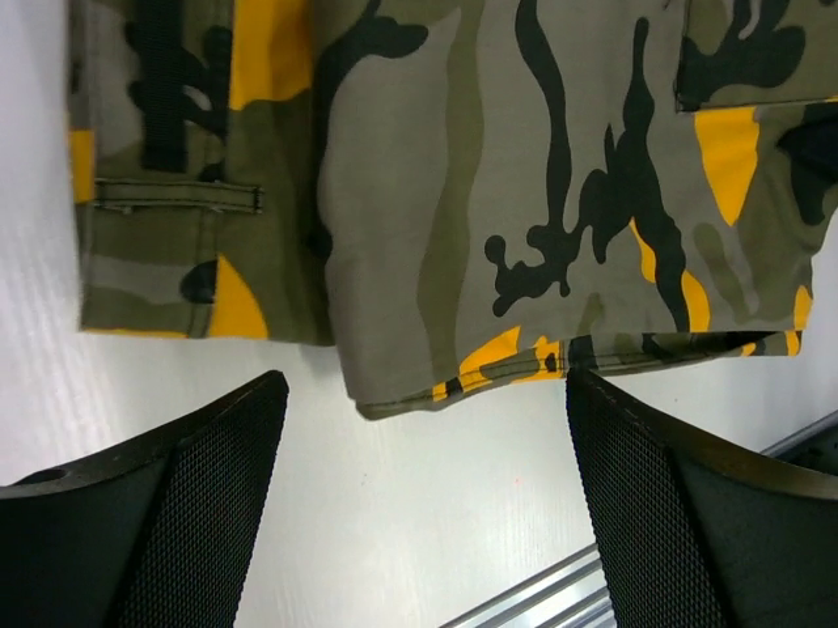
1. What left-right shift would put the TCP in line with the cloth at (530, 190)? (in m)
0.056 meters right.
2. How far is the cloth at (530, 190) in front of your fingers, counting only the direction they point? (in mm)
Approximately 138 millimeters.
